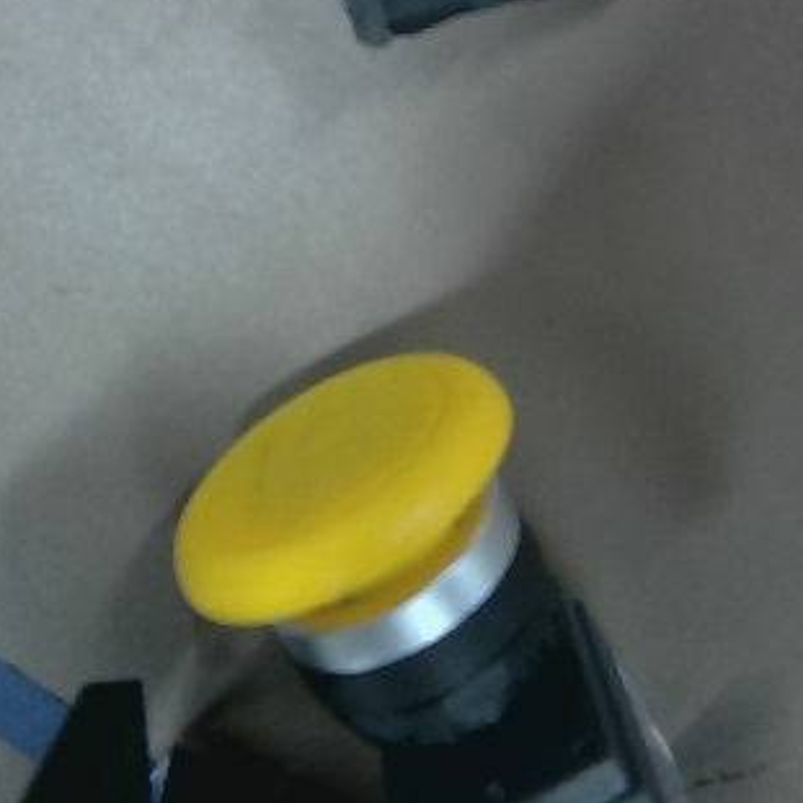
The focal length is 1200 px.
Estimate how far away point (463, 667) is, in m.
0.122
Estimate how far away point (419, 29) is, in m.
0.129
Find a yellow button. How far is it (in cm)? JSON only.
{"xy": [355, 484], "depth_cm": 11.7}
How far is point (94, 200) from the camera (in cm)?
14.5
